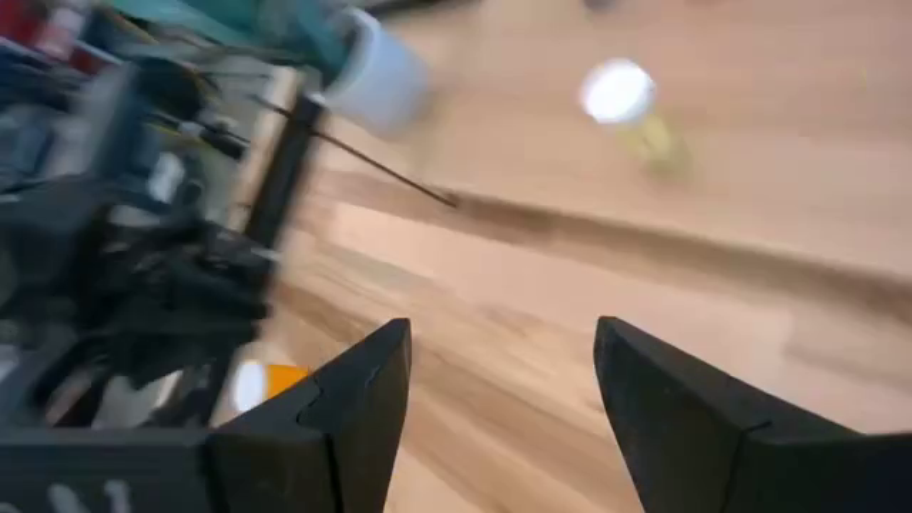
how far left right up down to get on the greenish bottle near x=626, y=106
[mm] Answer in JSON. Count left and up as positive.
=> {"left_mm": -59, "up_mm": 48}
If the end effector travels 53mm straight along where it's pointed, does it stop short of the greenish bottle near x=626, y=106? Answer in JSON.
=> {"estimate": true}
